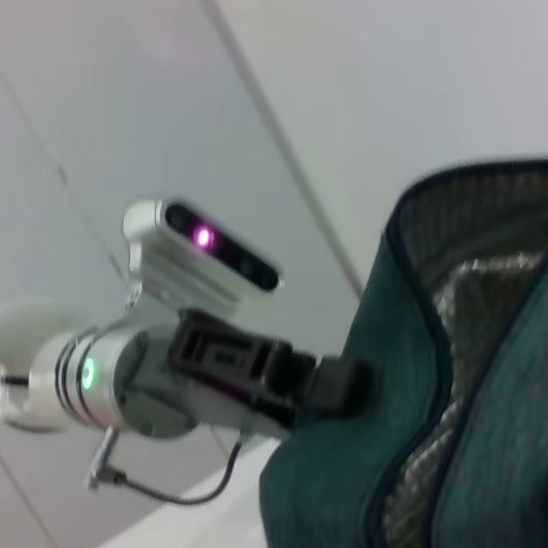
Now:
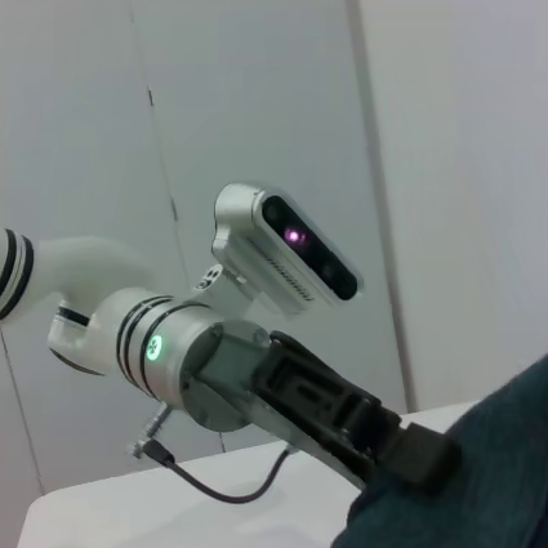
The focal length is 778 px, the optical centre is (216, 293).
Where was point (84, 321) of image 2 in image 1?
[25, 381]
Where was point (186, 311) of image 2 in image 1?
[110, 334]
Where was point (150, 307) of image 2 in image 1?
[77, 343]
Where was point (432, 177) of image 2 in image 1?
[342, 154]
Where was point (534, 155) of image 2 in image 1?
[419, 98]
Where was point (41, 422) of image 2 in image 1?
[58, 516]
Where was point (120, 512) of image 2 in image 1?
out of view
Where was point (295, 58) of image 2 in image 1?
[182, 90]
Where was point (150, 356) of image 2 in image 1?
[85, 386]
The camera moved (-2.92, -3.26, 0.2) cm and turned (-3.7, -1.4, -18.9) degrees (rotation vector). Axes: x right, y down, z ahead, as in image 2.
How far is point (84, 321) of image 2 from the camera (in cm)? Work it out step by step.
Match in image 1: (25, 381)
Lens distortion: small
Corrected for the turn = (25, 381) rotated by (3.7, 1.4, 18.9) degrees = (35, 268)
Parallax in y = 268 − 321 = -53 px
Pixels from centre = 268 − 293 = -25 px
Depth = (focal length × move down − pixels from centre × move ahead) / parallax = (778 × (-3.26) − (-25) × 0.2) / (-53) = (-2536.28 − (-5)) / (-53) = -2531.28 / (-53) = 47.8 cm
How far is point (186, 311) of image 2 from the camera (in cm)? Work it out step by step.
Match in image 1: (110, 334)
Lens distortion: small
Corrected for the turn = (110, 334) rotated by (3.7, 1.4, 18.9) degrees = (130, 251)
Parallax in y = 251 − 311 = -60 px
Pixels from centre = 251 − 293 = -42 px
Depth = (focal length × move down − pixels from centre × move ahead) / parallax = (778 × (-3.26) − (-42) × 0.2) / (-60) = (-2536.28 − (-8.4)) / (-60) = -2527.88 / (-60) = 42.1 cm
